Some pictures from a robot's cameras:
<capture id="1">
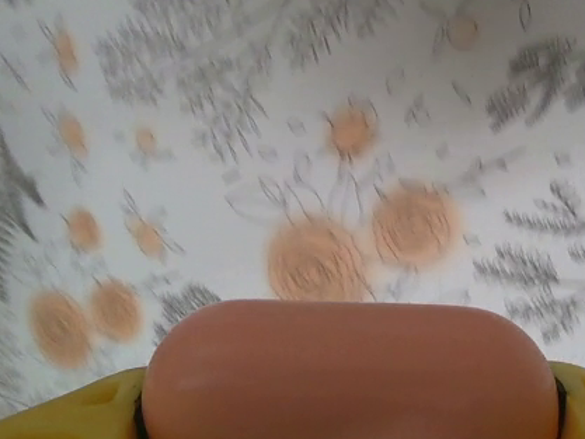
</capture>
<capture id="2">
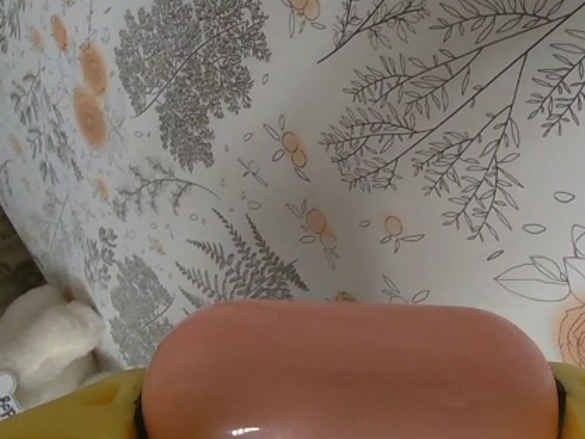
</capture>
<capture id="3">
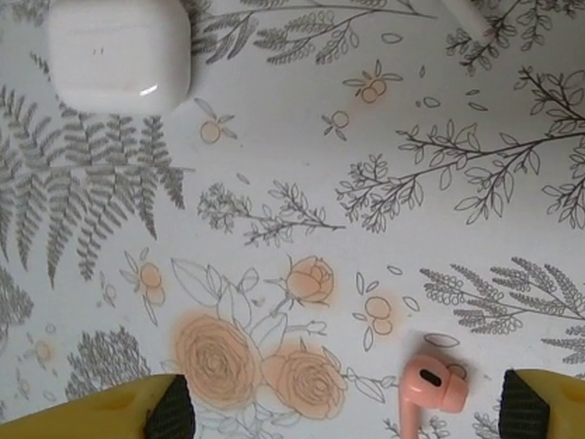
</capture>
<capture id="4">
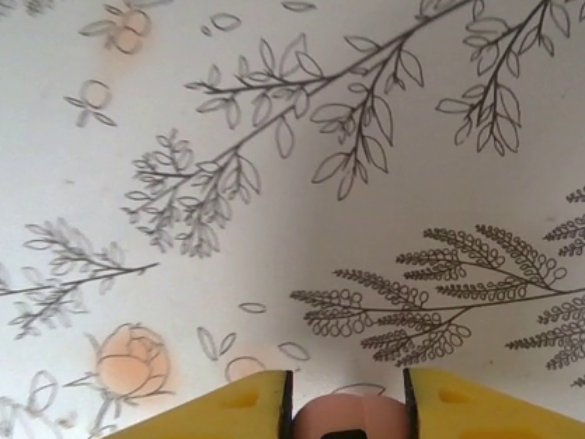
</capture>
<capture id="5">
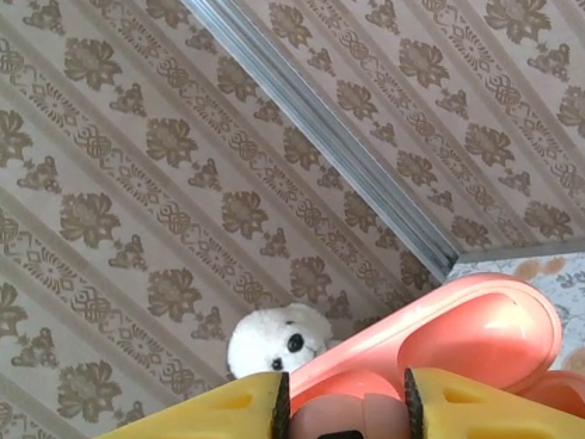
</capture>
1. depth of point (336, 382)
Approximately 4.0 in.
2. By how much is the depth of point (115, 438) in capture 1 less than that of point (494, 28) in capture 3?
3.1 in.
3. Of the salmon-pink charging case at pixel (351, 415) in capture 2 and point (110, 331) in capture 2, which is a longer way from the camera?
Point (110, 331) in capture 2.
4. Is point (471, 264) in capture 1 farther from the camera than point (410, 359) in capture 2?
Yes.
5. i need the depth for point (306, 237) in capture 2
Approximately 10.0 in.
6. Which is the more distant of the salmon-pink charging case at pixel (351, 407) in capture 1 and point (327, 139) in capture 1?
Point (327, 139) in capture 1.
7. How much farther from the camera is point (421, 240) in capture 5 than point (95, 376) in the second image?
13.6 in.
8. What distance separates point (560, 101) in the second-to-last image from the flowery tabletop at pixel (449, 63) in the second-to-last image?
Approximately 0.8 in.
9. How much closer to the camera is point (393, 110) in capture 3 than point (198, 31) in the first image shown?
1.4 in.
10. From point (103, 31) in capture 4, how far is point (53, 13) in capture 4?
Approximately 0.4 in.
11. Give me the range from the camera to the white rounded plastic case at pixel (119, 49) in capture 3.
Approximately 7.5 in.
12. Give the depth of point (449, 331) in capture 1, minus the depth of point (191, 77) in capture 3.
-5.1 in.
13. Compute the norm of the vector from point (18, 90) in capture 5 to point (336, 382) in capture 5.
Approximately 26.1 in.
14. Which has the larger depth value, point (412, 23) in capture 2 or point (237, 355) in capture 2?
Point (412, 23) in capture 2.
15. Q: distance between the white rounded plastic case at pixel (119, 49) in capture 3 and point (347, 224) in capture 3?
Approximately 3.9 in.
